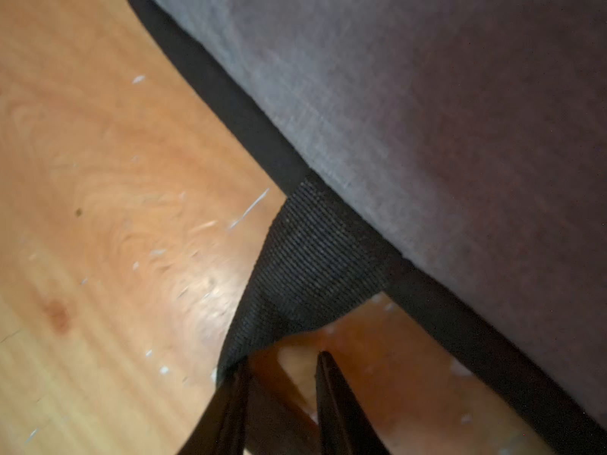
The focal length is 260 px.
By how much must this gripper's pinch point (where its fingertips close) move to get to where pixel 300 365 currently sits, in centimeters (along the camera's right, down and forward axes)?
(0.5, 0.0, 0.2)

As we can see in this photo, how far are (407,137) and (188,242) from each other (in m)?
0.087

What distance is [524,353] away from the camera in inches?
3.31

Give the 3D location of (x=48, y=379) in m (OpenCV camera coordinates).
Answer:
(-0.123, 0.069, 0.115)

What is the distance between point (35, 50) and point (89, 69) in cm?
3.3

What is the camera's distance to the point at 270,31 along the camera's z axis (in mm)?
76

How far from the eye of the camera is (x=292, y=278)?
0.275 ft

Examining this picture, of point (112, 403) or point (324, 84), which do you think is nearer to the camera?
point (324, 84)

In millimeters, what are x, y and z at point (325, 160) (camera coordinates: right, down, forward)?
(7, -19, 79)

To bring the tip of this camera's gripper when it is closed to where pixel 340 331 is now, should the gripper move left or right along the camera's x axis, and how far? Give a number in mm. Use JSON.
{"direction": "right", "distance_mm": 20}

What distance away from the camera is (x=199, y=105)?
9.9 cm

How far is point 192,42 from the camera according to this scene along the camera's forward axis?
0.087m

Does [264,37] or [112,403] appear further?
[112,403]

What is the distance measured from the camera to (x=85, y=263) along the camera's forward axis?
110 mm

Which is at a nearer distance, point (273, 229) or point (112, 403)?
point (273, 229)

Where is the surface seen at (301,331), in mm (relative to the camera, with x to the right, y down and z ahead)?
(-1, 34, 90)

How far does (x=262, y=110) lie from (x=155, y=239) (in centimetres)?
6.8

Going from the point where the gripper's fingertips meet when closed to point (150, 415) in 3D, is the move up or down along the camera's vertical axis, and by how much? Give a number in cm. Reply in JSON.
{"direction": "down", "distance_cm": 2.8}

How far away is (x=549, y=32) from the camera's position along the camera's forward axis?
0.239 ft

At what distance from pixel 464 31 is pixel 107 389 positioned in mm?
185

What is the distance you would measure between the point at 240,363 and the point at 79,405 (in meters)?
0.095

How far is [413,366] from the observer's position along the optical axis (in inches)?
3.73

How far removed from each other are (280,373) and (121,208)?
0.093 metres

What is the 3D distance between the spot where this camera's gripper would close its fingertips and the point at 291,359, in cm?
0.4

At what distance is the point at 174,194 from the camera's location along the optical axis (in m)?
0.102
